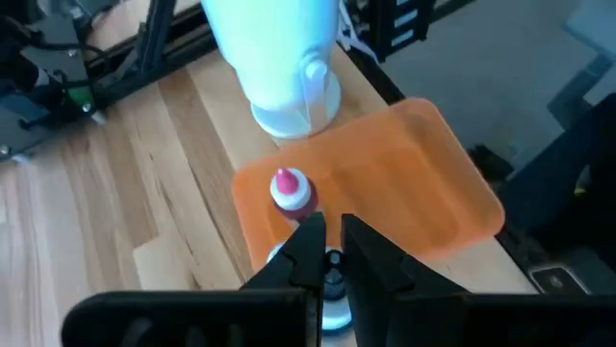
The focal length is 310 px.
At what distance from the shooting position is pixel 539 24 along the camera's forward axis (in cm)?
122.2

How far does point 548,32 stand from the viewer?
1.203 meters

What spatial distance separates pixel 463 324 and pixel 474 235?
26.5 cm

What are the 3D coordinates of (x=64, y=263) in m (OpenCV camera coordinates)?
(-0.258, 0.091, 0.323)

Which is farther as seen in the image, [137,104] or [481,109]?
[481,109]

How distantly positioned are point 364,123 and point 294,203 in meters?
0.104

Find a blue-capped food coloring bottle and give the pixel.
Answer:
(331, 288)

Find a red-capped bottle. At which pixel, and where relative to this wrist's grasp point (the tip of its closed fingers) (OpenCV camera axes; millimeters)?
[292, 189], offset (-22, -11, 100)

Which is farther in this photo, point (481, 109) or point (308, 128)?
point (481, 109)

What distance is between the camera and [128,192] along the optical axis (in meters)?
0.344

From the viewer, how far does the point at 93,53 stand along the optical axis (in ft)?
1.342

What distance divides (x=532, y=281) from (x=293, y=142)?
24.9cm

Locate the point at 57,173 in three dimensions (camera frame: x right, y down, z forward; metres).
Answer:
(-0.302, -0.004, 0.368)

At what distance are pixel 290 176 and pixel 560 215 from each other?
0.238 m

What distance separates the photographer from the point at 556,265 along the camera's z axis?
21.9 centimetres

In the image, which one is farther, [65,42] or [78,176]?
[65,42]

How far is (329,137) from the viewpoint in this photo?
27.4 cm

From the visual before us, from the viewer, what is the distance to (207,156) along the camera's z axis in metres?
0.347

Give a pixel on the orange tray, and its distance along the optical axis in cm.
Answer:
(423, 183), 29.8 cm

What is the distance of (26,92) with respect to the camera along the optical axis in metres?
0.343
